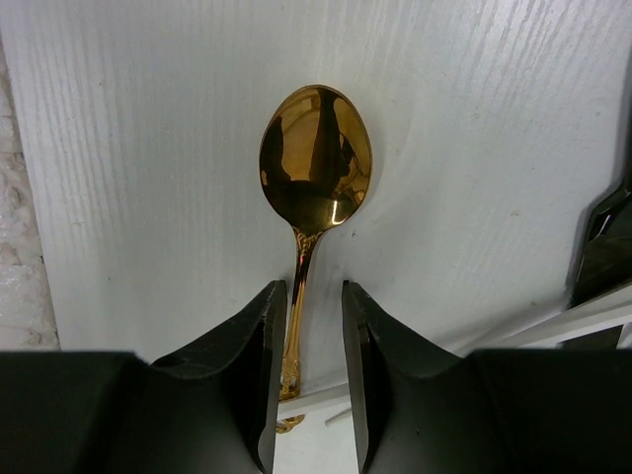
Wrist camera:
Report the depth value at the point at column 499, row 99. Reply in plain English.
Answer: Close to 11.2 centimeters.
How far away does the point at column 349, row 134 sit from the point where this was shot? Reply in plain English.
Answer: That's 10.9 centimeters.
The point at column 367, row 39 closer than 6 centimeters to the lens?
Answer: No.
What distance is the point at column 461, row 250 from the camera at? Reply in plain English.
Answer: The depth is 13.6 centimeters.
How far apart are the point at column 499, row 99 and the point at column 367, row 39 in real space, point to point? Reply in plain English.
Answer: That's roughly 4.2 centimeters.
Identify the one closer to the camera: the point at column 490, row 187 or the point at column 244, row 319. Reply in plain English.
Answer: The point at column 244, row 319 is the nearer one.
